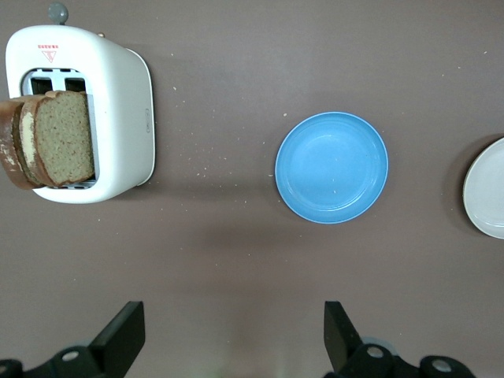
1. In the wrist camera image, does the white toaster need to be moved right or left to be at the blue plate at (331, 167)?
right
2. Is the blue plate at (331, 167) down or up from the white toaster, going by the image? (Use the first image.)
down
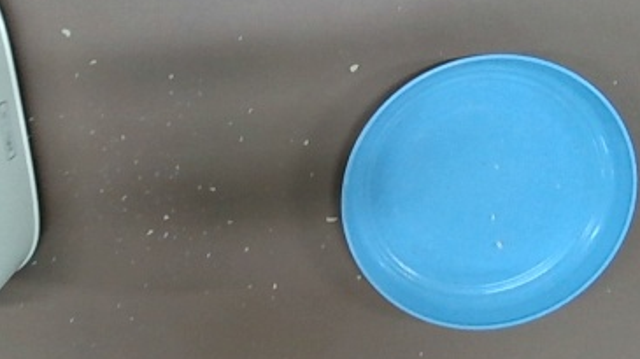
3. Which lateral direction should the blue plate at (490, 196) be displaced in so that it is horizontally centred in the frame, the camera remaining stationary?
left
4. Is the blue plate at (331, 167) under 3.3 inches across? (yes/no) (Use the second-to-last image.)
no
